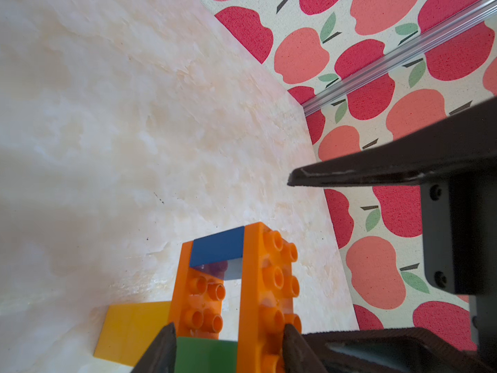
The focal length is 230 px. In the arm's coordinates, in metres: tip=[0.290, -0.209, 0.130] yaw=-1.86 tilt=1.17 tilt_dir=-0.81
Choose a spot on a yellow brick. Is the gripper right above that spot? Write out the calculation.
Yellow brick: at (134, 322)
Spot straight below the gripper: (198, 333)
Offset right in the image ≈ 0.003 m
Offset up in the image ≈ 0.004 m
Image right, in the arm's axes = (cos(yaw), sin(yaw)) = (cos(-1.86), sin(-1.86)) = (-0.285, -0.958)
Image up, in the arm's axes = (-sin(yaw), cos(yaw)) = (0.958, -0.285)
Move = offset right * image right + offset up * image up = 0.003 * (-0.285, -0.958) + 0.004 * (0.958, -0.285) = (0.003, -0.004) m
Goal = tip + move = (0.290, -0.209) + (0.003, -0.004) = (0.293, -0.213) m
Length of the move = sqrt(0.003^2 + (-0.004)^2) = 0.005 m
Lined up (within 0.02 m)? 0.005 < 0.02, so yes
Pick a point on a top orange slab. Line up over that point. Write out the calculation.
Top orange slab: at (271, 286)
Spot straight below the gripper: (198, 333)
Offset right in the image ≈ 0.001 m
Offset up in the image ≈ 0.015 m
Image right, in the arm's axes = (cos(yaw), sin(yaw)) = (cos(-1.86), sin(-1.86)) = (-0.285, -0.958)
Image up, in the arm's axes = (-sin(yaw), cos(yaw)) = (0.958, -0.285)
Move = offset right * image right + offset up * image up = 0.001 * (-0.285, -0.958) + 0.015 * (0.958, -0.285) = (0.014, -0.005) m
Goal = tip + move = (0.290, -0.209) + (0.014, -0.005) = (0.304, -0.214) m
Length of the move = sqrt(0.014^2 + (-0.005)^2) = 0.015 m
Lined up already (within 0.02 m)? 0.015 < 0.02, so yes
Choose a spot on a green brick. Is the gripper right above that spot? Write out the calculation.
Green brick: at (206, 358)
Spot straight below the gripper: (198, 333)
Offset right in the image ≈ -0.009 m, ignoring height (the point only appears right of the landing spot because of the viewpoint)
Offset up in the image ≈ -0.008 m
Image right, in the arm's axes = (cos(yaw), sin(yaw)) = (cos(-1.86), sin(-1.86)) = (-0.285, -0.958)
Image up, in the arm's axes = (-sin(yaw), cos(yaw)) = (0.958, -0.285)
Move = offset right * image right + offset up * image up = -0.009 * (-0.285, -0.958) + (-0.008) * (0.958, -0.285) = (-0.005, 0.011) m
Goal = tip + move = (0.290, -0.209) + (-0.005, 0.011) = (0.285, -0.198) m
Length of the move = sqrt((-0.005)^2 + 0.011^2) = 0.012 m
Lined up (within 0.02 m)? 0.012 < 0.02, so yes
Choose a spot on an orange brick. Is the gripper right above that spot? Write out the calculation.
Orange brick: at (199, 292)
Spot straight below the gripper: (198, 333)
Offset right in the image ≈ -0.002 m
Offset up in the image ≈ 0.016 m
Image right, in the arm's axes = (cos(yaw), sin(yaw)) = (cos(-1.86), sin(-1.86)) = (-0.285, -0.958)
Image up, in the arm's axes = (-sin(yaw), cos(yaw)) = (0.958, -0.285)
Move = offset right * image right + offset up * image up = -0.002 * (-0.285, -0.958) + 0.016 * (0.958, -0.285) = (0.016, -0.003) m
Goal = tip + move = (0.290, -0.209) + (0.016, -0.003) = (0.306, -0.212) m
Length of the move = sqrt(0.016^2 + (-0.003)^2) = 0.016 m
Lined up (within 0.02 m)? 0.016 < 0.02, so yes
